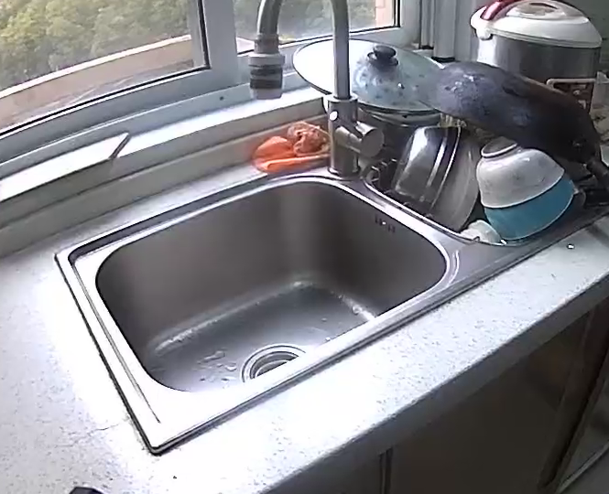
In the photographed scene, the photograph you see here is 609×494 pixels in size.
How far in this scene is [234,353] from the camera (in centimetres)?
79.9

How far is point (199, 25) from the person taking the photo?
88.3 cm

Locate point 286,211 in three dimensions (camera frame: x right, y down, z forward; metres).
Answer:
(-0.028, -0.054, 0.855)

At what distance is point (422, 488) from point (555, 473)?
0.590m

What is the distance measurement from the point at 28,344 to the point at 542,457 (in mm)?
852

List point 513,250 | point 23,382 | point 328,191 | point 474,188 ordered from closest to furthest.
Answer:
point 23,382 → point 513,250 → point 474,188 → point 328,191

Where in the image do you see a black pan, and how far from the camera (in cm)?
(510, 105), 65.2 cm

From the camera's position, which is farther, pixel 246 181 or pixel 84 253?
pixel 246 181

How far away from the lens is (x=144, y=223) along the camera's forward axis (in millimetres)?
767

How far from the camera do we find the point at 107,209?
2.639 ft

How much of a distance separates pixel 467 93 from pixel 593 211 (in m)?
0.245

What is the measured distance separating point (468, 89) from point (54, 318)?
1.889 feet

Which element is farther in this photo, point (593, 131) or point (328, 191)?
point (328, 191)

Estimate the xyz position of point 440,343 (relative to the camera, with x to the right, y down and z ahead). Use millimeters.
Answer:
(129, 91, 515)

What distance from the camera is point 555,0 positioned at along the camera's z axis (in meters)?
0.900

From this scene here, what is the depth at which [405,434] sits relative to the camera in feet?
1.542

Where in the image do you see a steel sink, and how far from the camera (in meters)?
(270, 284), 0.894 meters

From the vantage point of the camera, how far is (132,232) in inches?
29.54

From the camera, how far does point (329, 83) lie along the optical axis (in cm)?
86.5
